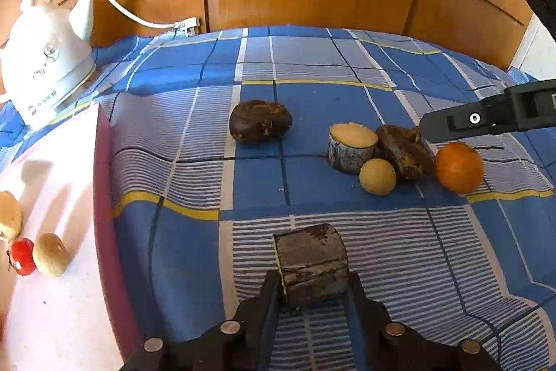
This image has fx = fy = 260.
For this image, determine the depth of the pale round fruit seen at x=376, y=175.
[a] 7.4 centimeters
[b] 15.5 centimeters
[b]

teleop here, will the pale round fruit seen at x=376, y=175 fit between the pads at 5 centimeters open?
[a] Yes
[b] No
[a]

